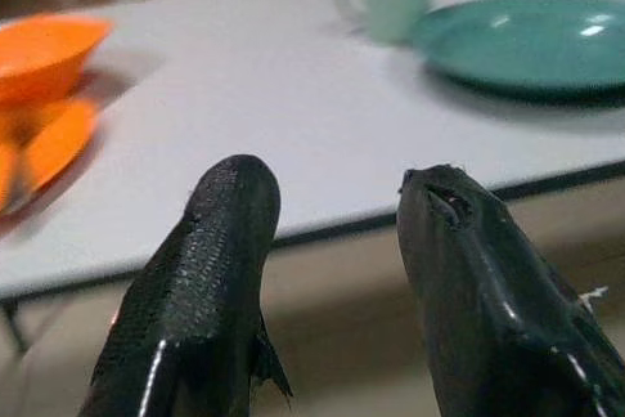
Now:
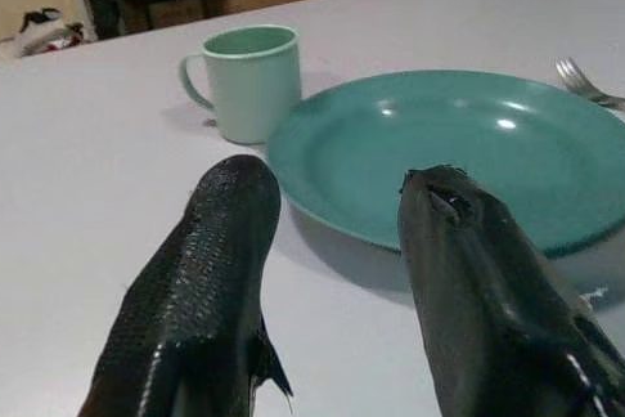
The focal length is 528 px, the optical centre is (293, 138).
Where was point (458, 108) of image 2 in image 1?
[553, 22]
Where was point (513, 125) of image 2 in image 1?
[599, 33]
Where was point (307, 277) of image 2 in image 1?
[432, 108]
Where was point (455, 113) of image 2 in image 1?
[552, 25]
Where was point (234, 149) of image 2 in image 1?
[376, 46]
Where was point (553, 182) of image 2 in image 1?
[622, 66]
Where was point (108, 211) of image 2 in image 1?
[288, 76]
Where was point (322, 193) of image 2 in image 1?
[444, 64]
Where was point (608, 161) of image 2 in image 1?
out of view
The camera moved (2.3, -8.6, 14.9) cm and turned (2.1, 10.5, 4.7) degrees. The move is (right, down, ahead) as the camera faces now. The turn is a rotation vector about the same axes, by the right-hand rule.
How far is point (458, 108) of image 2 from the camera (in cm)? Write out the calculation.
In image 1: (553, 22)
Lens distortion: small
With the camera's turn undone = (553, 22) rotated by (-2.1, -10.5, -4.7) degrees = (432, 34)
Parallax in y = 34 − 108 = -74 px
Pixels from centre = 34 − 138 = -104 px
Depth = (focal length × move down − pixels from centre × move ahead) ÷ parallax = (528 × (-8.6) − (-104) × 14.9) ÷ (-74) = (-4540.8 − (-1549.6)) ÷ (-74) = -2991.2 ÷ (-74) = 40.4 cm
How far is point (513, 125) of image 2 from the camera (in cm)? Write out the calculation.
In image 1: (599, 33)
Lens distortion: small
With the camera's turn undone = (599, 33) rotated by (-2.1, -10.5, -4.7) degrees = (472, 42)
Parallax in y = 42 − 125 = -83 px
Pixels from centre = 42 − 138 = -96 px
Depth = (focal length × move down − pixels from centre × move ahead) ÷ parallax = (528 × (-8.6) − (-96) × 14.9) ÷ (-83) = (-4540.8 − (-1430.4)) ÷ (-83) = -3110.4 ÷ (-83) = 37.5 cm
